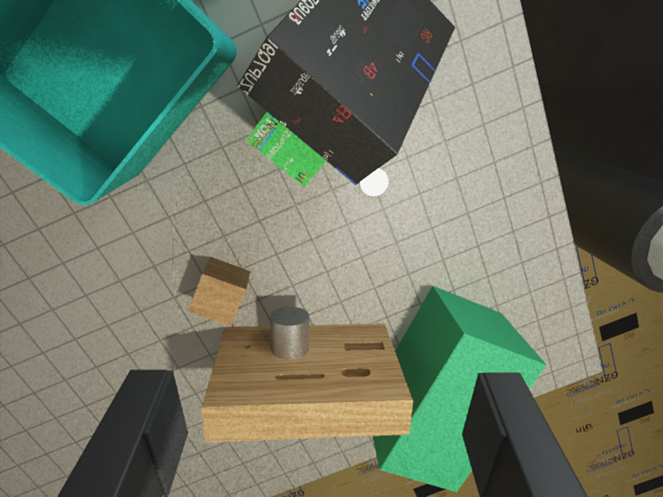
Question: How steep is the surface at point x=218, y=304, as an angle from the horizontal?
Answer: 0°

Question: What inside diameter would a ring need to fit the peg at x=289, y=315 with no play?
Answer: 31 mm

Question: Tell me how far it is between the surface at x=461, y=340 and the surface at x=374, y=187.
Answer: 133 mm

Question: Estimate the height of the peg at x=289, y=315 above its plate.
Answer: 30 mm

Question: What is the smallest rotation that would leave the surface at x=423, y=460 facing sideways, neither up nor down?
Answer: 90°

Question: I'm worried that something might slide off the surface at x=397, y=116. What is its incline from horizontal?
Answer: 49°

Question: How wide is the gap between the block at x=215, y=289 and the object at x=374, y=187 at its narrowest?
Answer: 115 mm

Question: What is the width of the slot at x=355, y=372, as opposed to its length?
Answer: 11 mm

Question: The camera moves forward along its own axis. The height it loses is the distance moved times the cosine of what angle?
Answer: 21°

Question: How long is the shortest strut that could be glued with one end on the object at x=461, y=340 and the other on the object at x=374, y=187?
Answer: 97 mm

